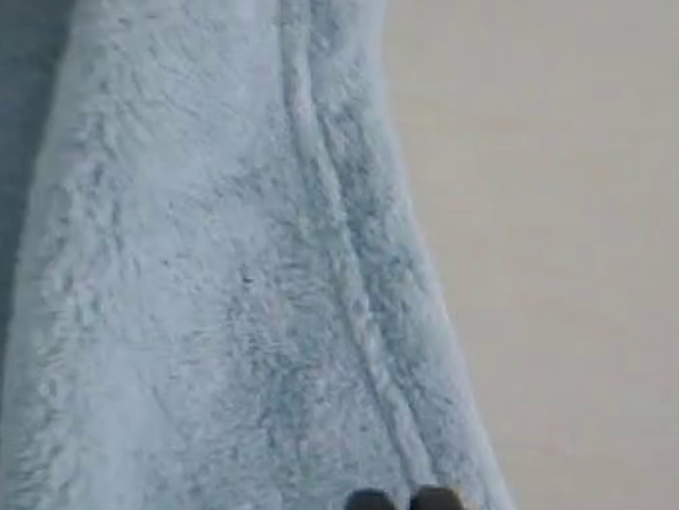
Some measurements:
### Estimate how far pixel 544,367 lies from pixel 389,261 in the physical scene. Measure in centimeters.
5.0 centimeters

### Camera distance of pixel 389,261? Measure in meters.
0.199 meters

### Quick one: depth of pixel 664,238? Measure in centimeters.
23.5 centimeters

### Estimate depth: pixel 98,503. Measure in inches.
6.8 inches

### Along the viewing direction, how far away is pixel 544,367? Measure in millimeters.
222 millimeters

